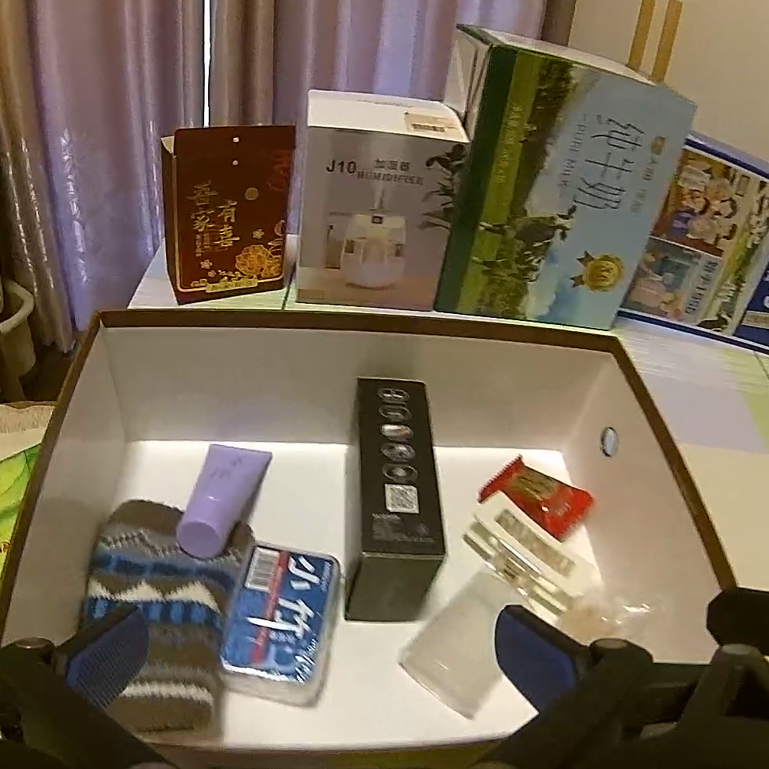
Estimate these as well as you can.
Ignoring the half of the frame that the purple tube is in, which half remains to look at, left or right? right
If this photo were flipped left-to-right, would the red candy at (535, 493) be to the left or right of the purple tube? left
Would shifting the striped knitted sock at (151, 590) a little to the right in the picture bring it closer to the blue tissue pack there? yes
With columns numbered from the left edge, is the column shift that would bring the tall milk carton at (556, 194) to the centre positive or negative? negative
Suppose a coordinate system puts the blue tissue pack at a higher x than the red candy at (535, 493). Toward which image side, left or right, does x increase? left
